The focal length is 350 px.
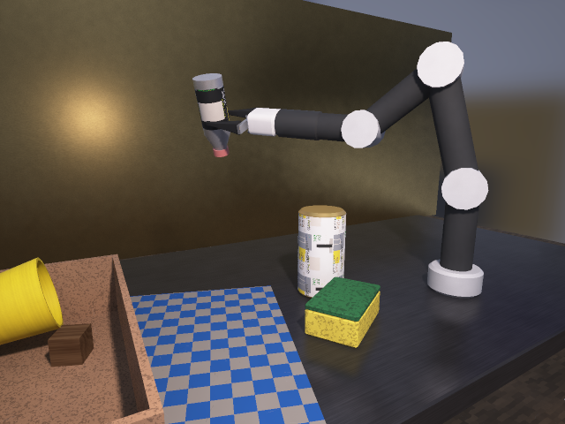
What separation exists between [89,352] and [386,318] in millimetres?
333

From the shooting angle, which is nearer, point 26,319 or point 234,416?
point 234,416

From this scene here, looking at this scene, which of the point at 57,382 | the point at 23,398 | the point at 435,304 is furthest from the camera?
the point at 435,304

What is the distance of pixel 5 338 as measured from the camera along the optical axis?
0.328m

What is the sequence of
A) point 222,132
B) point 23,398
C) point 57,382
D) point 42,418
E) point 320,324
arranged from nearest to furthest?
point 42,418 → point 23,398 → point 57,382 → point 320,324 → point 222,132

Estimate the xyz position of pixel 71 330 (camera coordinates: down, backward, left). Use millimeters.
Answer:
(117, -349, 207)

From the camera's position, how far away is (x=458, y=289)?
0.490 meters

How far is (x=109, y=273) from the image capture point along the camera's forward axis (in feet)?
1.437

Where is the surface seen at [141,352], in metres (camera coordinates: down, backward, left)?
(0.094, -0.239, 0.095)

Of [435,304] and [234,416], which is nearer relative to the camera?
[234,416]

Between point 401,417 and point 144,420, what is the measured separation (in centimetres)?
20.1

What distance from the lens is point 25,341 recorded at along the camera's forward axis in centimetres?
38.1

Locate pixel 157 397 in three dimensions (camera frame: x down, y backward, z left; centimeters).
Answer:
(10.3, -19.7, 6.9)

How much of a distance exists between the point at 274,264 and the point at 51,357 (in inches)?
14.13

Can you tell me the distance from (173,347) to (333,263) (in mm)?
222

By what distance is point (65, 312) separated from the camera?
0.422 m

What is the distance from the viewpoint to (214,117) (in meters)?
0.630

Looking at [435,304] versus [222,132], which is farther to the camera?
[222,132]

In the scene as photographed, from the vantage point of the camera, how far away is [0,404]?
291mm

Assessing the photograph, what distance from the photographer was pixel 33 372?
0.330 meters

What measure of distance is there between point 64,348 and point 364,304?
0.999 ft

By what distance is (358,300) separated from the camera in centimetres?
40.3

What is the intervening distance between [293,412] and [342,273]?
0.235m
